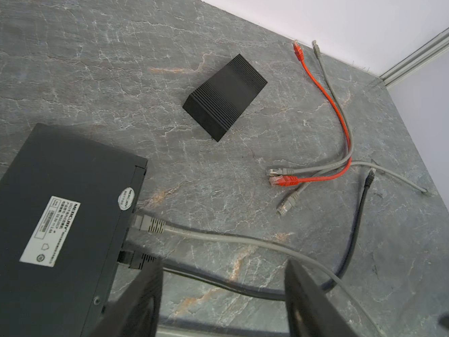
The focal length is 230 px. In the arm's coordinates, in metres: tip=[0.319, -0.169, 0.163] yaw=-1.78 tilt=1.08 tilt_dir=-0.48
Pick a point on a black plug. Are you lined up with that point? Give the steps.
Black plug: at (136, 258)
Spot straight below the gripper: (142, 288)
Error right in the image ≈ -0.011 m
Error up in the image ≈ 0.020 m
Image right, in the arm's axes = (cos(yaw), sin(yaw)) = (cos(-1.78), sin(-1.78)) = (-0.208, -0.978)
Image up, in the arm's axes = (-sin(yaw), cos(yaw)) = (0.978, -0.208)
Move = error right × image right + error up × image up = -0.011 × (-0.208, -0.978) + 0.020 × (0.978, -0.208) = (0.022, 0.007) m
Target = tip + move = (0.319, -0.169) + (0.022, 0.007) = (0.341, -0.162) m
Distance to move = √(0.022² + 0.007²) = 0.023 m
Lined up (within 0.02 m)? 0.023 ≥ 0.02, so no
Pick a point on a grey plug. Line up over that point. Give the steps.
Grey plug: at (148, 224)
Spot straight below the gripper: (142, 288)
Error right in the image ≈ -0.004 m
Error up in the image ≈ 0.049 m
Image right, in the arm's axes = (cos(yaw), sin(yaw)) = (cos(-1.78), sin(-1.78)) = (-0.208, -0.978)
Image up, in the arm's axes = (-sin(yaw), cos(yaw)) = (0.978, -0.208)
Move = error right × image right + error up × image up = -0.004 × (-0.208, -0.978) + 0.049 × (0.978, -0.208) = (0.049, -0.006) m
Target = tip + move = (0.319, -0.169) + (0.049, -0.006) = (0.368, -0.175) m
Distance to move = √(0.049² + (-0.006)²) = 0.049 m
Lined up already (within 0.02 m)? 0.049 ≥ 0.02, so no
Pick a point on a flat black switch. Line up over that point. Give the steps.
Flat black switch: at (38, 226)
Spot straight below the gripper: (142, 288)
Error right in the image ≈ -0.090 m
Error up in the image ≈ 0.037 m
Image right, in the arm's axes = (cos(yaw), sin(yaw)) = (cos(-1.78), sin(-1.78)) = (-0.208, -0.978)
Image up, in the arm's axes = (-sin(yaw), cos(yaw)) = (0.978, -0.208)
Move = error right × image right + error up × image up = -0.090 × (-0.208, -0.978) + 0.037 × (0.978, -0.208) = (0.055, 0.080) m
Target = tip + move = (0.319, -0.169) + (0.055, 0.080) = (0.374, -0.089) m
Distance to move = √(0.055² + 0.080²) = 0.097 m
Lined up already (within 0.02 m)? 0.097 ≥ 0.02, so no
